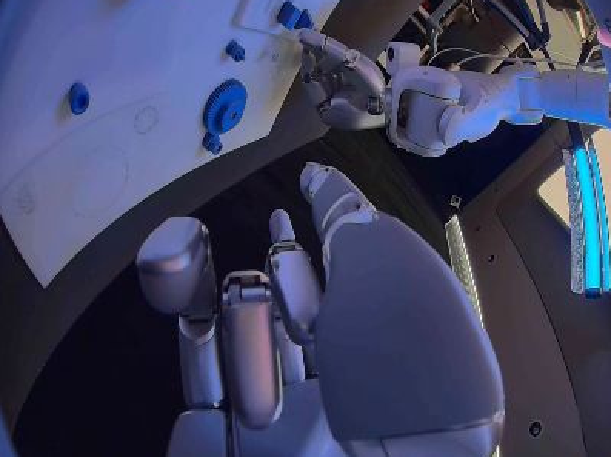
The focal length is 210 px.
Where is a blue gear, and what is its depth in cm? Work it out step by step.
Pixel: (223, 110)
Endpoints: (212, 132), (238, 81)
Span in the image = sqrt((238 - 212)^2 + (132 - 81)^2) = 57 px
Actual span: about 5.8 cm
Distance from the camera = focal length * actual span / span in the image = 210 * 5.8 / 57 = 21.4 cm
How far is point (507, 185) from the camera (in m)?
2.132
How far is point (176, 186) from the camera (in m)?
0.248
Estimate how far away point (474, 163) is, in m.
2.487
